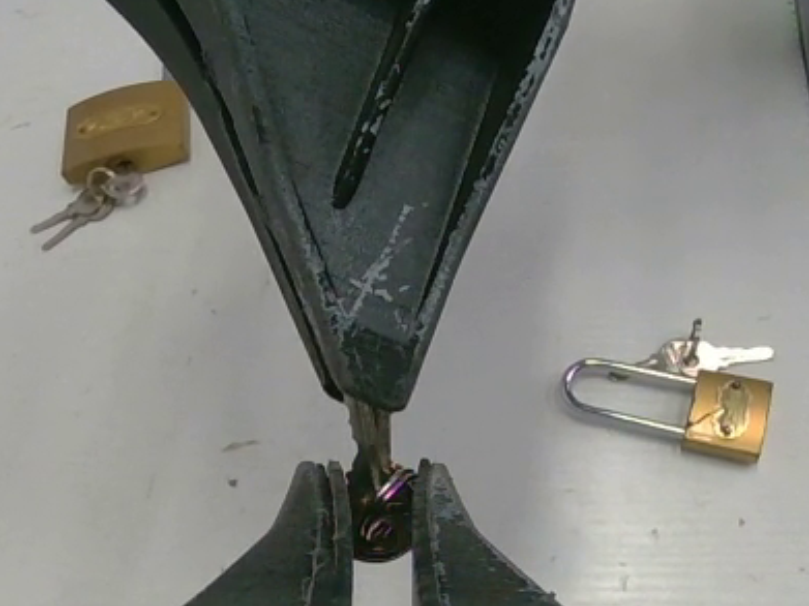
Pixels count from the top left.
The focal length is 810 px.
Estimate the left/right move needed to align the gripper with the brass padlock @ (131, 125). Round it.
Probably 14 cm left.
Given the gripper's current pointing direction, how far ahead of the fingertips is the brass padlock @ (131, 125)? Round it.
Something like 29 cm.
